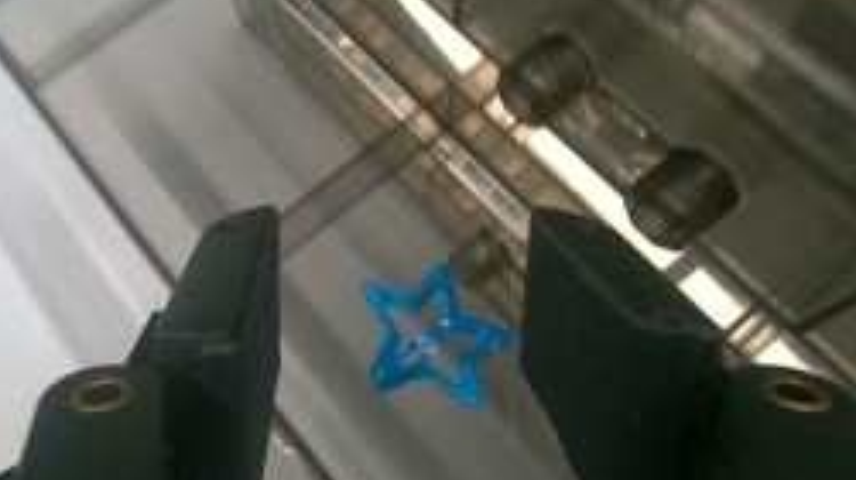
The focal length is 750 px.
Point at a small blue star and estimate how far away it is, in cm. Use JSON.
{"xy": [402, 365], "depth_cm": 17.8}
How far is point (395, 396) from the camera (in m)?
0.176
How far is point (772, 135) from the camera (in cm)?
8.6
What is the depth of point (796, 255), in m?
0.095
